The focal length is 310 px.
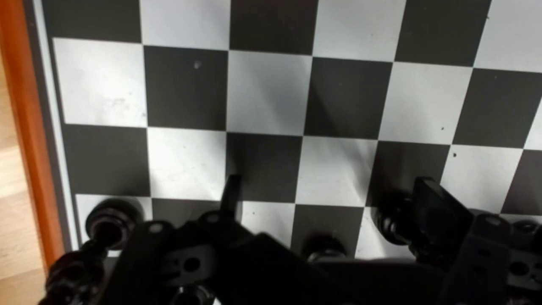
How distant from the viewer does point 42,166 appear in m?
0.166

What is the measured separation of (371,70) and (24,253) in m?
0.246

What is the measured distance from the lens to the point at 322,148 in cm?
16.6

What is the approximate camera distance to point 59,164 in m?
0.165

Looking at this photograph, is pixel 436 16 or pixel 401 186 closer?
pixel 436 16

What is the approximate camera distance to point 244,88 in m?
0.154

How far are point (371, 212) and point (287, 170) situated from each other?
0.055 meters

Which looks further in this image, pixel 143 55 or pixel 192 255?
pixel 143 55

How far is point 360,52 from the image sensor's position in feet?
0.490

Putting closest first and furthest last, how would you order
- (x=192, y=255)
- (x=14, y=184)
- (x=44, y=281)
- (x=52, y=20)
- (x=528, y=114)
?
(x=192, y=255)
(x=52, y=20)
(x=528, y=114)
(x=14, y=184)
(x=44, y=281)

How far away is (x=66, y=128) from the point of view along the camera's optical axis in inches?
6.23

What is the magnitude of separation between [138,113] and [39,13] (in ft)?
0.193

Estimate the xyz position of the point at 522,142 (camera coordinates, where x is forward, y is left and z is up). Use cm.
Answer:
(16.6, -13.3, 0.6)

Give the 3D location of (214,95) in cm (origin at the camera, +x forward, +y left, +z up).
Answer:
(15.5, 2.9, 2.9)

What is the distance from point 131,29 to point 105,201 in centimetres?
9.4

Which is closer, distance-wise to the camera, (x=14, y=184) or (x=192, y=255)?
(x=192, y=255)

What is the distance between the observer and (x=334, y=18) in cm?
14.4

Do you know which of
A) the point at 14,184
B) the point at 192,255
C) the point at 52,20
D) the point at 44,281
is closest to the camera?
the point at 192,255

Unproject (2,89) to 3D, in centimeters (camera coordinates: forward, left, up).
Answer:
(16.9, 14.6, 3.5)

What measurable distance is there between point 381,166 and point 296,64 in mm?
72

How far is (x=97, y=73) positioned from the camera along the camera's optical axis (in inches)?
5.89

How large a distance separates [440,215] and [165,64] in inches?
5.63

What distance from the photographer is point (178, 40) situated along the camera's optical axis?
0.477ft
